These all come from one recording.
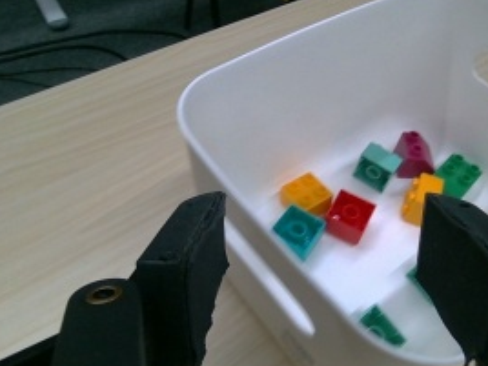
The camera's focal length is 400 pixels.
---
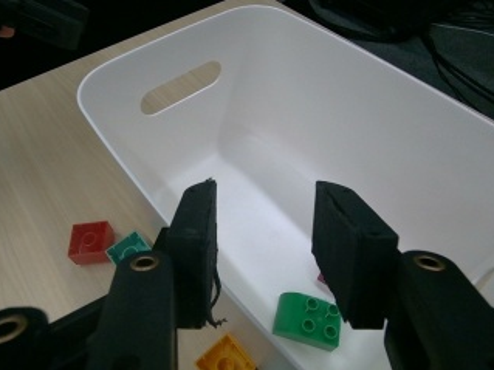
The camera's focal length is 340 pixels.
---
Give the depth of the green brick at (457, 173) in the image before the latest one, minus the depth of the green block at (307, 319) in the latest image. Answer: 10.0 centimetres
